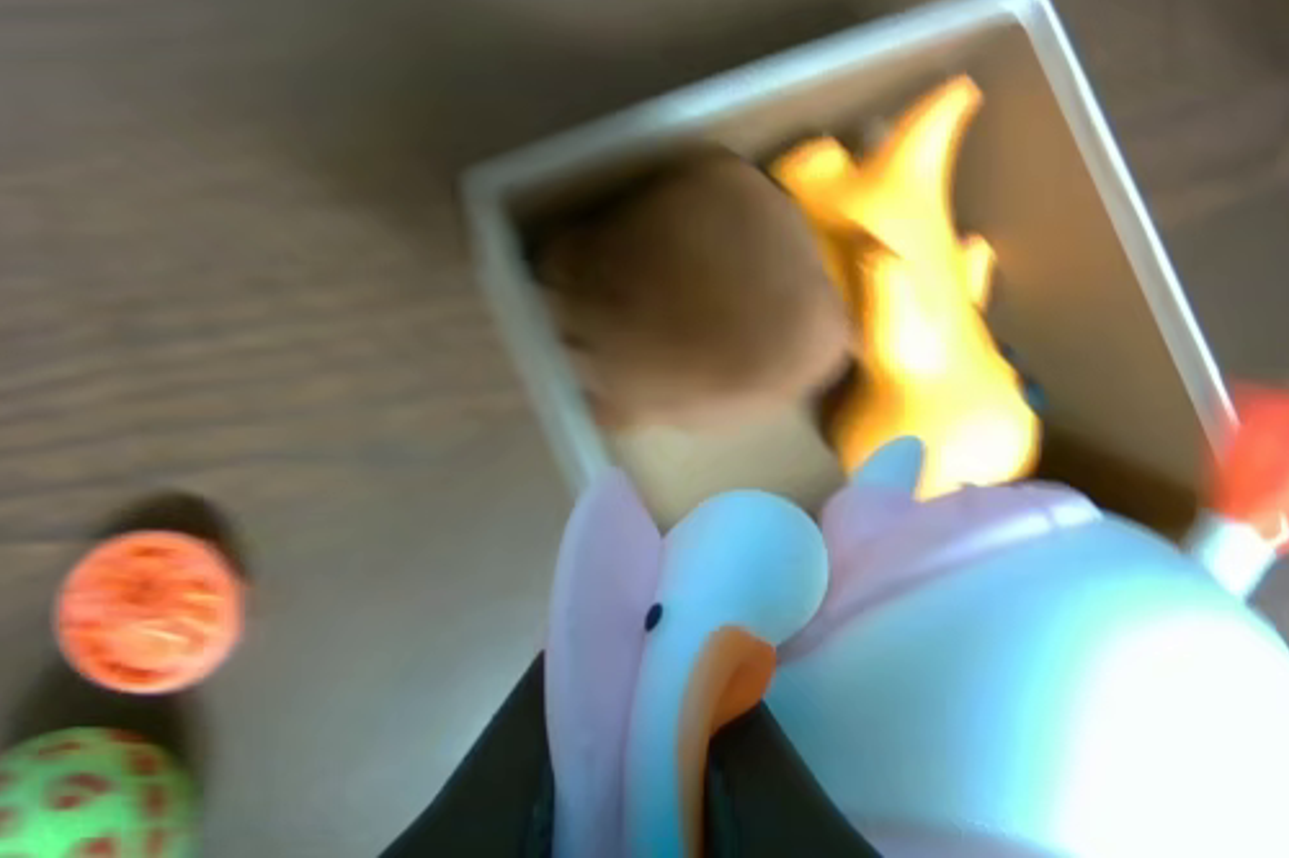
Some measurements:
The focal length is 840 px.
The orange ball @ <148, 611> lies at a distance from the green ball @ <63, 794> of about 6cm.
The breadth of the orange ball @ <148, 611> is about 6cm.
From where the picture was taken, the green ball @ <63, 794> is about 23cm away.
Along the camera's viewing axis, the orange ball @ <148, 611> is 27cm out.
